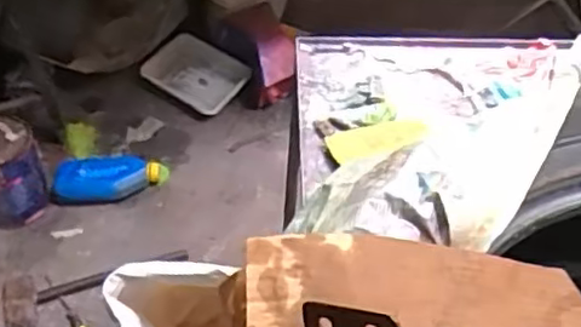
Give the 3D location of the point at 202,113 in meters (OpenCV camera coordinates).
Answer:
(-0.232, -0.133, 1.900)

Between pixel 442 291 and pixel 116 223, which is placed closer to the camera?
pixel 442 291

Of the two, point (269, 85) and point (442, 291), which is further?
point (269, 85)

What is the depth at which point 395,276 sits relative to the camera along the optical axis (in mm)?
540

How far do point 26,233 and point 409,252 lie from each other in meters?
1.351

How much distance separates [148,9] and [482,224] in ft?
4.769

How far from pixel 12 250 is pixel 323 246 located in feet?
4.275

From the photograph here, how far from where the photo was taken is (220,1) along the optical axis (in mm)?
1918

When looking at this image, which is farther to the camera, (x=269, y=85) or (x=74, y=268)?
(x=269, y=85)

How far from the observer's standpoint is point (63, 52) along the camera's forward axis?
175.1 centimetres

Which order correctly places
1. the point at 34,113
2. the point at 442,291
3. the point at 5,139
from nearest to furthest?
1. the point at 442,291
2. the point at 5,139
3. the point at 34,113

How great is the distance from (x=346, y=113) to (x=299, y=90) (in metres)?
0.082

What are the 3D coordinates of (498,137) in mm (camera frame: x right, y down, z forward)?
(188, -24, 646)

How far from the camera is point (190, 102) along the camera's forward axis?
201.8cm

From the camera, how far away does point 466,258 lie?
57.7 centimetres

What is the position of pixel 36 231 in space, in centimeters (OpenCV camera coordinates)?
(-60.3, 16.3, 170.9)

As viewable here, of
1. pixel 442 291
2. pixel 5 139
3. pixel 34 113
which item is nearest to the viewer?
pixel 442 291

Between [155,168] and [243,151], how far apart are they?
23.4cm

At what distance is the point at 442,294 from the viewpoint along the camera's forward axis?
0.539m

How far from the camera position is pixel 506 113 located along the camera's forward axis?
26.61 inches

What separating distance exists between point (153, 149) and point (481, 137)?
1367 millimetres

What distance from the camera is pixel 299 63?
1.029 meters

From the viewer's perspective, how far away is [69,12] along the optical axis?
68.14 inches
